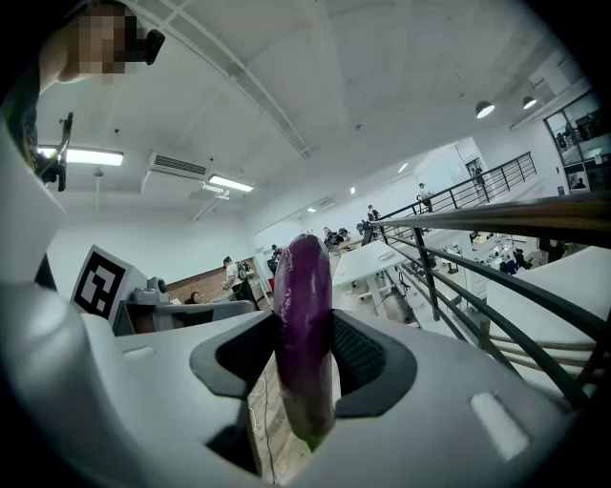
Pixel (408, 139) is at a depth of ten feet.
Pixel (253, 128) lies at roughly seven feet from the camera.
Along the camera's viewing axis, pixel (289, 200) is fourteen feet out.
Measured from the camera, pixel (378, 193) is twenty-five feet away.
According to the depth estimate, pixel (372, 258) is four feet from the camera.
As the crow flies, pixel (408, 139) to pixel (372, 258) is thirteen feet.
